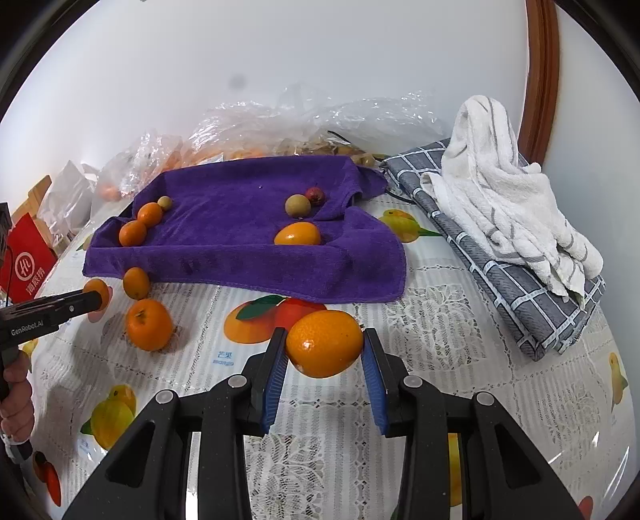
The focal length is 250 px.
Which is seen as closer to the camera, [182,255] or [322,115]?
[182,255]

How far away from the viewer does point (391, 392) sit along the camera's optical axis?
0.073 metres

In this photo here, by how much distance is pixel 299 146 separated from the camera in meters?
0.357

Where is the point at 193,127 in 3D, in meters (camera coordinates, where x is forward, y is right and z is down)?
(0.391, -0.271, -0.300)

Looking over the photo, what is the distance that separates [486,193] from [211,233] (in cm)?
30.4

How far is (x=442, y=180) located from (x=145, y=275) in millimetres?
331

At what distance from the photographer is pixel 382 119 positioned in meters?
0.295

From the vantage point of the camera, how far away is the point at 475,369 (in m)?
0.148

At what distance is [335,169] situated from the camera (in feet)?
1.043

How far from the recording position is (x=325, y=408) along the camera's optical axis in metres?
0.139

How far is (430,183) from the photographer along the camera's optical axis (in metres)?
0.267

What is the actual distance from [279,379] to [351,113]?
0.343 meters

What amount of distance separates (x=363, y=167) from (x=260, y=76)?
27.1 cm

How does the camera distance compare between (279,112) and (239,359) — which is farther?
(279,112)

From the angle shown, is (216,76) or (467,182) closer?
(467,182)

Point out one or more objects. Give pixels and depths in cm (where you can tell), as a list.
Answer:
- grey checked cloth (500, 264): 18.6 cm
- white towel (508, 196): 18.6 cm
- red bag (28, 260)

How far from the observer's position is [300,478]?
0.106 meters

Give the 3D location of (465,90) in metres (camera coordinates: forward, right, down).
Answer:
(0.321, 0.271, -0.352)
